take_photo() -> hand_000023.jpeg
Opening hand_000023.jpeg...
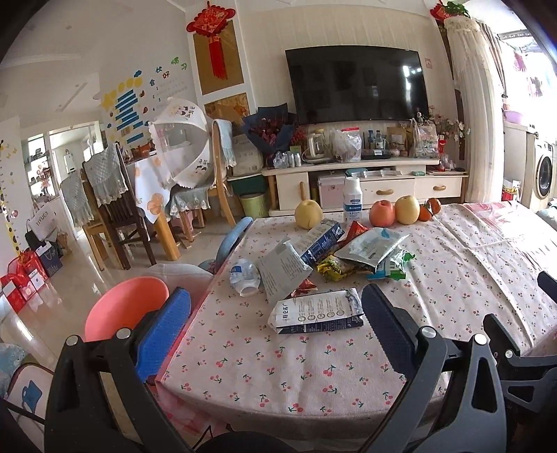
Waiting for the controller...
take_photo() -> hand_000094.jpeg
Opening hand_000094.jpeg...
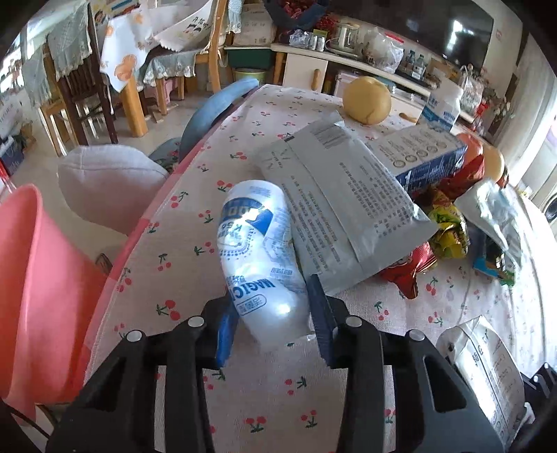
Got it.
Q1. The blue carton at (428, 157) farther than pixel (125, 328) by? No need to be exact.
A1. 4cm

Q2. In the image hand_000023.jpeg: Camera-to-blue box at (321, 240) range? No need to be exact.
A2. 42cm

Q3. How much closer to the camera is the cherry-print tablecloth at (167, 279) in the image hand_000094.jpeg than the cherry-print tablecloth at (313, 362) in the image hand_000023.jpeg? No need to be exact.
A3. 12cm

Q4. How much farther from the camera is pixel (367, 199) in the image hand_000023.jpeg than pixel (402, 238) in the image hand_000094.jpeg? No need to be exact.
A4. 139cm

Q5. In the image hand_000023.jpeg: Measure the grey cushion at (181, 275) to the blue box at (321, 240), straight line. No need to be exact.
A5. 34cm

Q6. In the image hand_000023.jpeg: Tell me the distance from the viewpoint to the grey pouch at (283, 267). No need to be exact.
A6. 39cm

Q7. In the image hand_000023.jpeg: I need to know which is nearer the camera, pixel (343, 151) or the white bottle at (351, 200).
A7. The white bottle at (351, 200)

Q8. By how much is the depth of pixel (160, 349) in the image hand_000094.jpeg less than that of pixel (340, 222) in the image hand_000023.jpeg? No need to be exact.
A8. 54cm

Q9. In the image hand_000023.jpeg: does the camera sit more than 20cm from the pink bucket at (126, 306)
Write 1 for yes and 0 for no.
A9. 1

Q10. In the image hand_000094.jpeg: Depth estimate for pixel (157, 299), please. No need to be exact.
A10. 12cm

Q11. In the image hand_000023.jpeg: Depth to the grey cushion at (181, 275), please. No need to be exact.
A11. 48cm

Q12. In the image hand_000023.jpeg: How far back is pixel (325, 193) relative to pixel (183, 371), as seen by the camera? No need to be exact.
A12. 129cm

